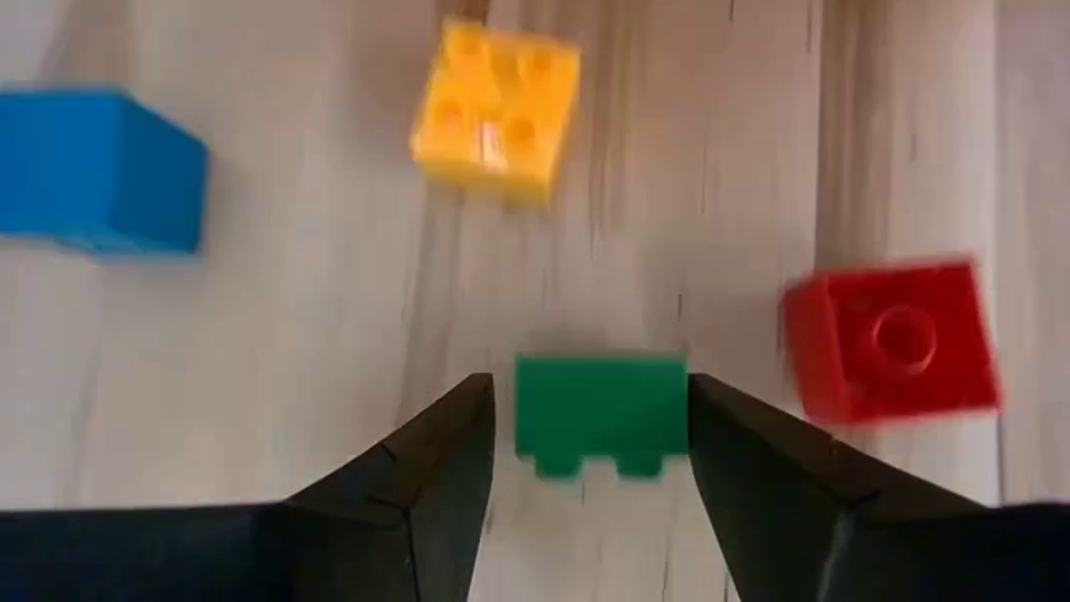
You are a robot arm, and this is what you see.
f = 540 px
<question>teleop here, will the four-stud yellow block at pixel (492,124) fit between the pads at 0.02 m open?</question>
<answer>no</answer>
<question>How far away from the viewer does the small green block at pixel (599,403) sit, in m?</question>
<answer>I'd estimate 0.103 m.</answer>
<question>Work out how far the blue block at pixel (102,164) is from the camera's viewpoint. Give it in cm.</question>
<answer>The blue block at pixel (102,164) sits about 11.3 cm away.</answer>
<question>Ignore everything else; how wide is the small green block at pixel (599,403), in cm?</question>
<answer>I'd estimate 1.8 cm.</answer>
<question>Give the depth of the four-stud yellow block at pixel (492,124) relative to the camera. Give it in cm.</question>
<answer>Around 12.2 cm.</answer>
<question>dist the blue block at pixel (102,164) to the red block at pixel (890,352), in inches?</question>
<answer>Close to 6.7 in.</answer>
